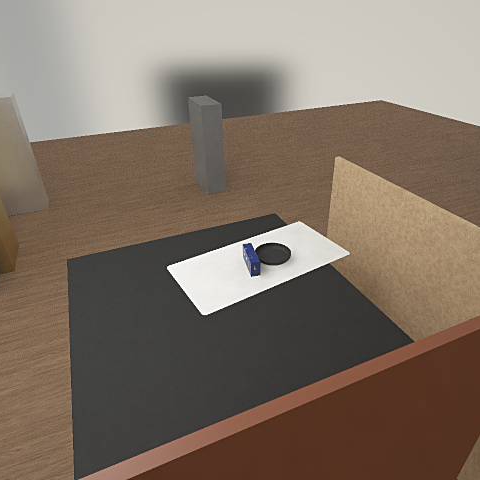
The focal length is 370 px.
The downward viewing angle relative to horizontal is 32°.
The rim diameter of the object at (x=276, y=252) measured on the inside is 11.7 cm.
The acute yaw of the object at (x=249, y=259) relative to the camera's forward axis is 11°.
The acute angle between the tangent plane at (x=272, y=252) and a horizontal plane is 2°.
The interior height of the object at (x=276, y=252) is 1.7 cm.
